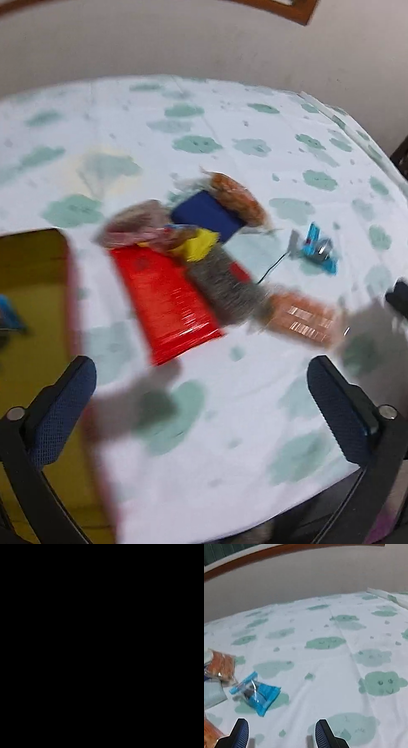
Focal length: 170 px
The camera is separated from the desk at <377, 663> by 23.3 cm.
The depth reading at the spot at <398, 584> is 112.8 cm.
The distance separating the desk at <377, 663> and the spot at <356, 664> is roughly 3.3 cm.
